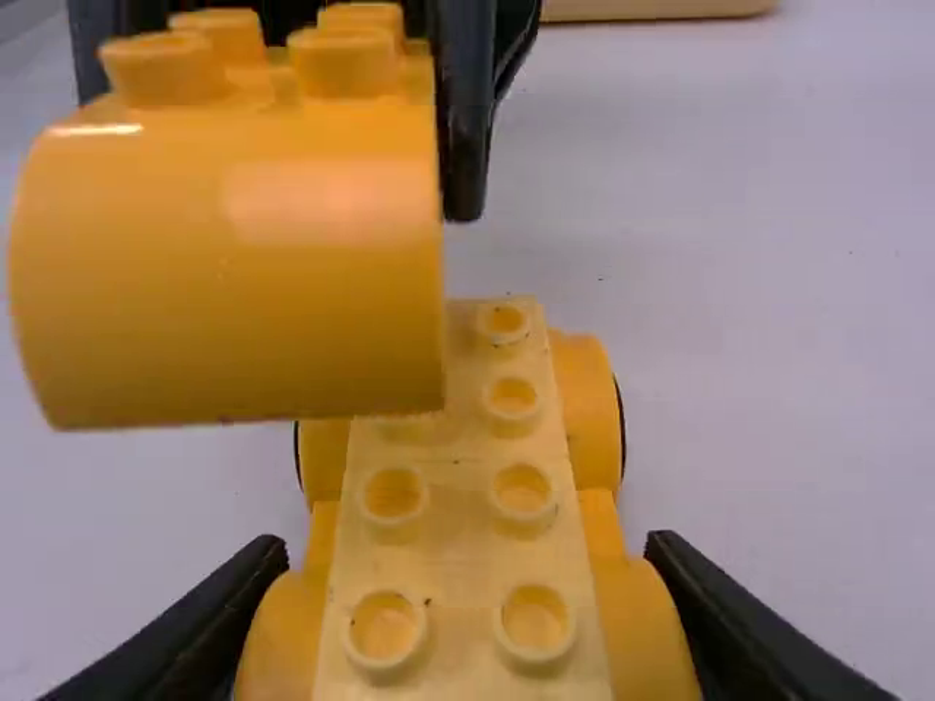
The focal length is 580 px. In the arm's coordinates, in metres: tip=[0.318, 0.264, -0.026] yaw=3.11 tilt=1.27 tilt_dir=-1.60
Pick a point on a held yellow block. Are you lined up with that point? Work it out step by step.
Held yellow block: at (241, 263)
Spot straight below the gripper: (473, 567)
Gap right in the picture ≈ -0.017 m
Gap up in the picture ≈ -0.009 m, ignoring height (the point only appears above the landing spot because of the viewpoint)
Picture right, in the arm's axes = (cos(yaw), sin(yaw)) = (cos(3.11), sin(3.11)) = (-1.000, 0.032)
Picture up, in the arm's axes = (-sin(yaw), cos(yaw)) = (-0.032, -1.000)
Move = gap right × picture right + gap up × picture up = -0.017 × (-1.000, 0.032) + (-0.009) × (-0.032, -1.000) = (0.017, 0.008) m
New position = tip + move = (0.318, 0.264) + (0.017, 0.008) = (0.335, 0.272) m
Distance to move = √(0.017² + 0.008²) = 0.019 m
Lined up (within 0.02 m)? 0.019 < 0.02, so yes
